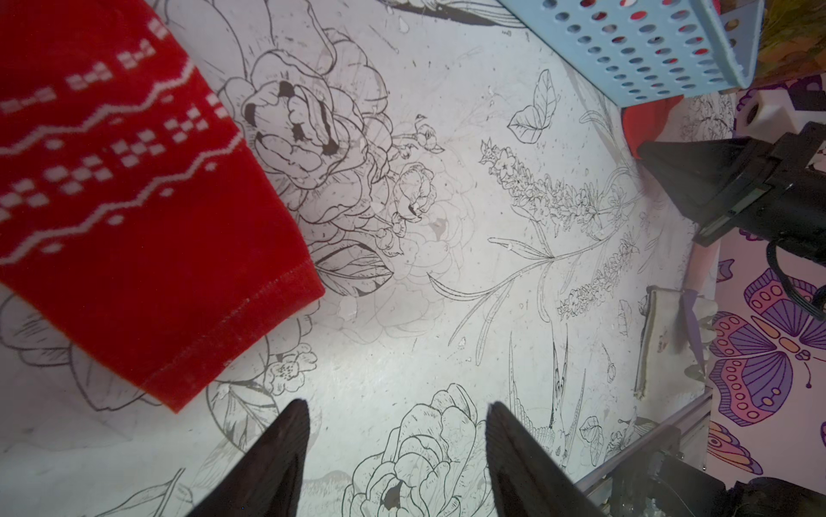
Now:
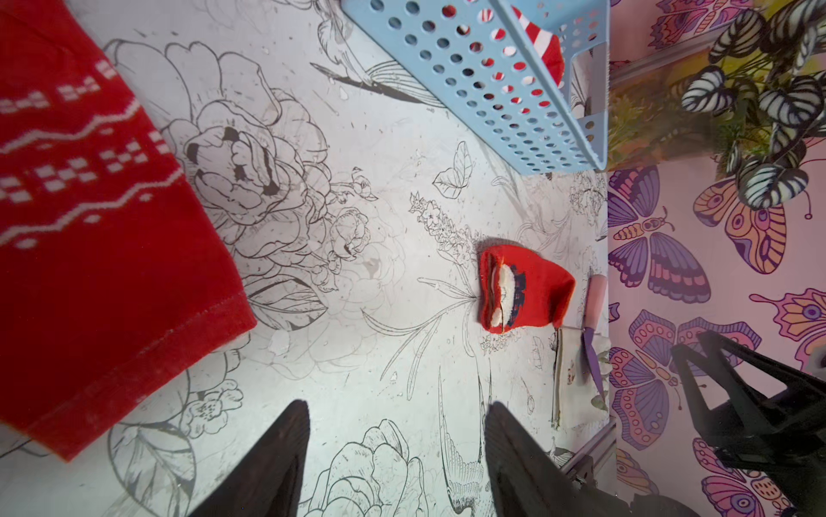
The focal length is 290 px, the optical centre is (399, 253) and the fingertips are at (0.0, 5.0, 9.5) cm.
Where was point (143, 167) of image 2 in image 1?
[205, 134]
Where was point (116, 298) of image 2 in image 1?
[196, 269]
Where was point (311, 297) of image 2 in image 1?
[377, 262]
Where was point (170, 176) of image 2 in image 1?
[231, 142]
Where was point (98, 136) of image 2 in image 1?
[160, 105]
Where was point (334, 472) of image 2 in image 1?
[404, 430]
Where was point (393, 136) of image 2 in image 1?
[461, 72]
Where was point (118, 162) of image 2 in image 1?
[182, 131]
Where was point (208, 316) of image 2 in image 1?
[279, 285]
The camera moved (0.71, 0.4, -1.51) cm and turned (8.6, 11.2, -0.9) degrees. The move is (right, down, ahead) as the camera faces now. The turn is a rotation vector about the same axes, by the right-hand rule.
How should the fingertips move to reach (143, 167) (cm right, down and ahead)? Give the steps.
In image 1: (205, 134)
Lens distortion: small, but non-square pixels can throw off triangulation
Depth ~ 11.2 cm
Right of the camera ~ -9.9 cm
Down from the camera ~ -3.1 cm
From the fingertips = (right, down, depth) - fingertips = (-9.9, -3.1, 11.2) - (0.0, 5.0, 9.5) = (-9.9, -8.1, 1.7) cm
Between the fingers? no
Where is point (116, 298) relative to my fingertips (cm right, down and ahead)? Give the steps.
In image 1: (196, 269)
Lens distortion: small
With the camera's turn undone = (196, 269) rotated by (-8.6, -11.2, 0.9) degrees = (90, 316)
Parallax in x = 90 - 116 = -26 px
Pixels from centre = 90 - 399 = -309 px
Depth = (focal length * move right - pixels from centre * move ahead) / parallax = (290 * 0.71 - (-309) * (-1.51)) / (-26) = (205.9 - 466.59) / (-26) = -260.69 / (-26) = 10.0 cm
Right of the camera = (x - centre x) * depth / focal length = (116 - 399) * 10.0 / 290 = -9.8 cm
Down from the camera = (y - centre y) * depth / focal length = (298 - 253) * 10.0 / 290 = 1.6 cm
From the fingertips = (right, down, depth) - fingertips = (-9.8, 1.6, 10.0) - (0.0, 5.0, 9.5) = (-9.8, -3.4, 0.5) cm
Between the fingers? no
